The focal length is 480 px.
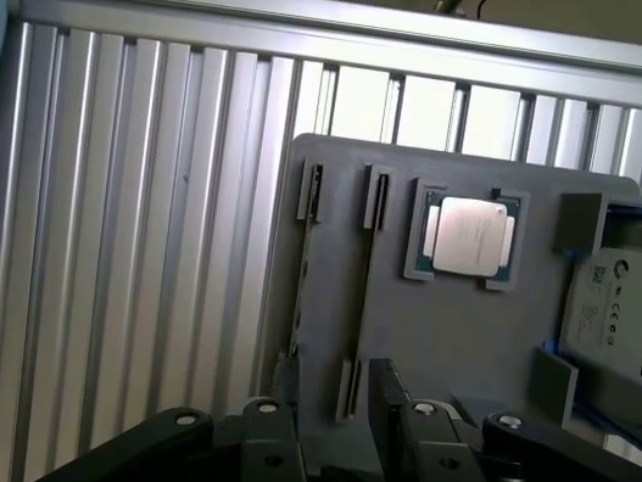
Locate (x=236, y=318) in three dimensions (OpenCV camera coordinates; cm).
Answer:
(-5.1, 4.7, 28.9)

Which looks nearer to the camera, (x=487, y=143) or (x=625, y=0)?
(x=487, y=143)

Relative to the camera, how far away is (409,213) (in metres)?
0.281

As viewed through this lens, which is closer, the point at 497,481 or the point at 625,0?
the point at 497,481

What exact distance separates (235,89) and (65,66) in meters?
0.104

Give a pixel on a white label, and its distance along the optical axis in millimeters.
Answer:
(619, 303), 244 millimeters

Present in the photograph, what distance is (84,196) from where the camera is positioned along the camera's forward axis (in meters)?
0.278

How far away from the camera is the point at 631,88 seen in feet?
0.961

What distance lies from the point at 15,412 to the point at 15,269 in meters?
0.088

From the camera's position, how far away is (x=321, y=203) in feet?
0.849

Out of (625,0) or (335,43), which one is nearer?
(335,43)

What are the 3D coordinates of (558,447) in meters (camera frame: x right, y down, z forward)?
(0.045, 0.040, 0.094)

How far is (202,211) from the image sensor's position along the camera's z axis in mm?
283

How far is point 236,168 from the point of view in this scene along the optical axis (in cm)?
28.3

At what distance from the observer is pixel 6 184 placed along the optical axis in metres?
0.275

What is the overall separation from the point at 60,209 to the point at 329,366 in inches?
7.35

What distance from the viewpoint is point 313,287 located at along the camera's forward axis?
0.934 ft

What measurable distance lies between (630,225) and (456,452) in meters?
0.208
